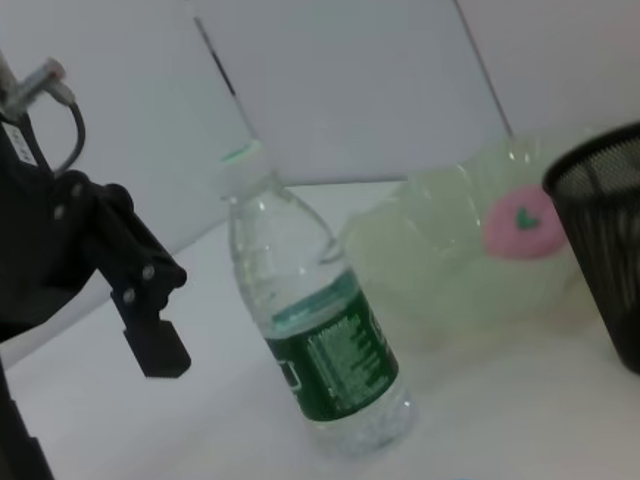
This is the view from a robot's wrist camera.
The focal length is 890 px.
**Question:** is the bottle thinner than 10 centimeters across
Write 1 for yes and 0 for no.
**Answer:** 1

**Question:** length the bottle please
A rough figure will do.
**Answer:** 17 centimeters

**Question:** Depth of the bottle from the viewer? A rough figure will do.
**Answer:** 46 centimeters

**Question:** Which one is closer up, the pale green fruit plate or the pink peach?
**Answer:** The pink peach

